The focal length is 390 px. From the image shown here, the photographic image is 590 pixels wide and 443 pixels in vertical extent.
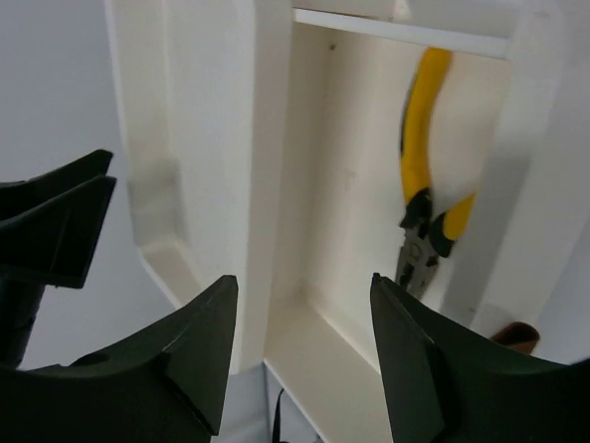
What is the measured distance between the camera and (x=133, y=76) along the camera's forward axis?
31.9cm

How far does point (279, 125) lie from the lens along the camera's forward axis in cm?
20.3

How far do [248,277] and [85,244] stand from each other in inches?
5.57

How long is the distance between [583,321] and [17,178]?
0.73 m

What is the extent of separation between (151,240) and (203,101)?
0.17m

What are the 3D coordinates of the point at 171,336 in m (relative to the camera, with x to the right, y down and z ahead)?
(-0.027, 0.025, 0.087)

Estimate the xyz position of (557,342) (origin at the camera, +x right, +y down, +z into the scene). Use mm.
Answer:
(220, 102, 315)

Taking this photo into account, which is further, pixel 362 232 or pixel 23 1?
pixel 23 1

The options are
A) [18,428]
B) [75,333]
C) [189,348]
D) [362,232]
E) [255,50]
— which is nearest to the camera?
[18,428]

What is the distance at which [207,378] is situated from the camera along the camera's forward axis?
0.10 m

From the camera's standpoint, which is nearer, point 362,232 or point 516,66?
point 516,66

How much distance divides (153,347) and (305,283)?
0.933 feet

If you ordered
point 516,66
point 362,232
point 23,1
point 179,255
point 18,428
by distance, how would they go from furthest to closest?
point 23,1 → point 179,255 → point 362,232 → point 516,66 → point 18,428

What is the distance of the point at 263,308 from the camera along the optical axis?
0.857 feet

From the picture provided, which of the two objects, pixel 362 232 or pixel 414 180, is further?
pixel 362 232

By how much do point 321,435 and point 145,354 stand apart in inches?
8.52

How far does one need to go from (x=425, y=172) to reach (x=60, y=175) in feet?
1.07

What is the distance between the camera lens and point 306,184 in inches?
12.22

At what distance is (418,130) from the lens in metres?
0.22

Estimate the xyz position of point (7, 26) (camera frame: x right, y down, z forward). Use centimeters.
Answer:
(-39.2, -26.6, 54.9)

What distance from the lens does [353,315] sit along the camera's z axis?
1.017 ft

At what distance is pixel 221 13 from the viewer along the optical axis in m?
0.23

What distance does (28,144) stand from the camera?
59.9 cm
